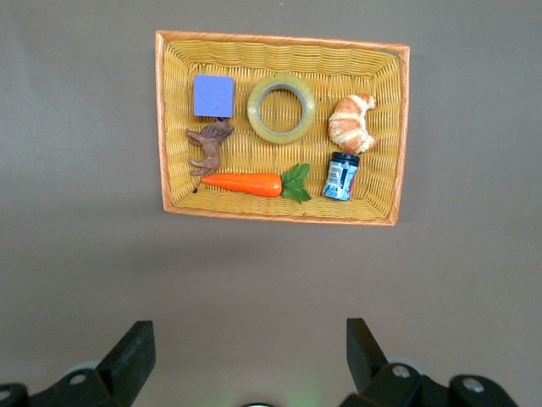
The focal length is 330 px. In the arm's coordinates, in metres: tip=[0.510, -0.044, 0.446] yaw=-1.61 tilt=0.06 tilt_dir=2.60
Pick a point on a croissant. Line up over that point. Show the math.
Croissant: pixel (347, 129)
Spot straight below the gripper: (271, 198)
Error right in the image ≈ 0.127 m
Error up in the image ≈ 0.115 m
Image right, in the arm's axes = (cos(yaw), sin(yaw)) = (cos(-1.61), sin(-1.61)) = (-0.039, -0.999)
Image up, in the arm's axes = (-sin(yaw), cos(yaw)) = (0.999, -0.039)
Move = error right · image right + error up · image up = 0.127 · (-0.039, -0.999) + 0.115 · (0.999, -0.039) = (0.110, -0.131) m
Goal = tip + move = (0.510, -0.044) + (0.110, -0.131) = (0.620, -0.175) m
Length of the move = √(0.110² + (-0.131)²) = 0.171 m
Lined up to begin with (within 0.02 m)? 0.171 ≥ 0.02, so no
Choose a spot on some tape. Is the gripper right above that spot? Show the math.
Tape: pixel (290, 82)
Spot straight below the gripper: (271, 198)
Error right in the image ≈ 0.035 m
Error up in the image ≈ 0.190 m
Image right, in the arm's axes = (cos(yaw), sin(yaw)) = (cos(-1.61), sin(-1.61)) = (-0.039, -0.999)
Image up, in the arm's axes = (-sin(yaw), cos(yaw)) = (0.999, -0.039)
Move = error right · image right + error up · image up = 0.035 · (-0.039, -0.999) + 0.190 · (0.999, -0.039) = (0.188, -0.042) m
Goal = tip + move = (0.510, -0.044) + (0.188, -0.042) = (0.698, -0.086) m
Length of the move = √(0.188² + (-0.042)²) = 0.193 m
Lined up (within 0.02 m)? 0.193 ≥ 0.02, so no
